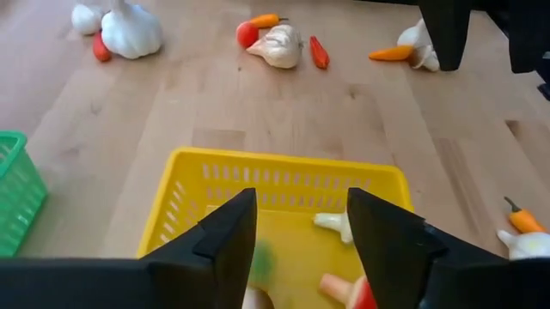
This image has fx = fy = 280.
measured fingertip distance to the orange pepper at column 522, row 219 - 21.9 cm
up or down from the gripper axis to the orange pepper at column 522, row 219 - down
